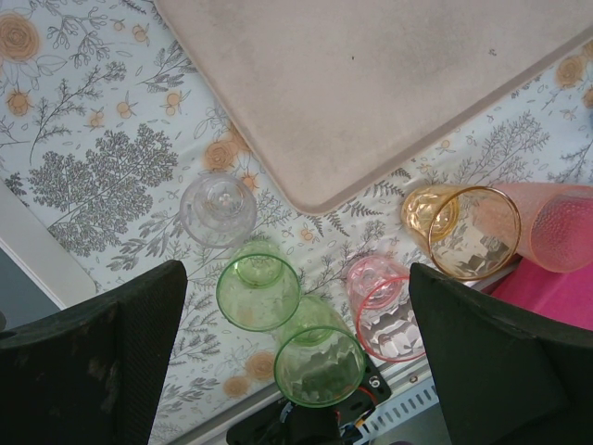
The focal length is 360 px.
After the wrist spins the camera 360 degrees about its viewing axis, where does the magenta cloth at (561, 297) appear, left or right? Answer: right
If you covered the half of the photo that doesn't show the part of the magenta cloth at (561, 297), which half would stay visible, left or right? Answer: right
